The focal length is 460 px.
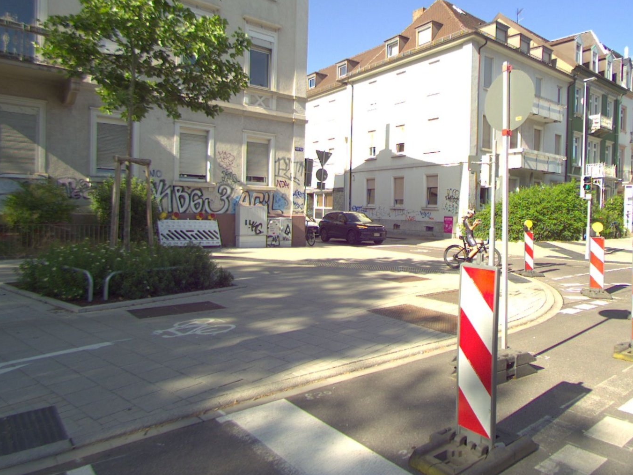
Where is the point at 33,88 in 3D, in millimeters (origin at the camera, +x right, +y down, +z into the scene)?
(-8049, -4117, 13833)

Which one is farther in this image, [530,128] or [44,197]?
[530,128]

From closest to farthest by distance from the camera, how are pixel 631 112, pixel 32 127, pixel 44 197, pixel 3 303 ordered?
1. pixel 3 303
2. pixel 44 197
3. pixel 32 127
4. pixel 631 112

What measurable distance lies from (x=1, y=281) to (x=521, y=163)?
26802 millimetres

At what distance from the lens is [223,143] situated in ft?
56.7

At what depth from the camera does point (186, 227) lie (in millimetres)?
16358

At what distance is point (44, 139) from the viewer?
14.1 metres

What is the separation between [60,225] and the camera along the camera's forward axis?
47.2 ft

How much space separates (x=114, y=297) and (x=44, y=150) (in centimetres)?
882

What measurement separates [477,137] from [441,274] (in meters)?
17.5

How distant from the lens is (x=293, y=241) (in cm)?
1919

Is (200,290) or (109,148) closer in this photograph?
(200,290)

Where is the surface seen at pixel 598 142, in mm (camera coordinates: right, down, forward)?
(23739, -7633, 36922)

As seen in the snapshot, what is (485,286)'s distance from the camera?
31.7 feet

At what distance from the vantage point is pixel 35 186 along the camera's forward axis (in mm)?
13112

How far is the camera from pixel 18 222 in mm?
12870

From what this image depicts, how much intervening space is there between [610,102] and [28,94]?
136 feet

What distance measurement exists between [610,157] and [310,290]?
4035 cm

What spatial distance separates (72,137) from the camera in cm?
1451

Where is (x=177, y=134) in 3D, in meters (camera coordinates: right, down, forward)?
(-4.74, -3.40, 16.29)

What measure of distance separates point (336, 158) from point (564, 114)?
57.9ft

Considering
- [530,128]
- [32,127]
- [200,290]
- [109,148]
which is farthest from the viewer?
[530,128]

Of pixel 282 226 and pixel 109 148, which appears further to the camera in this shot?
pixel 282 226
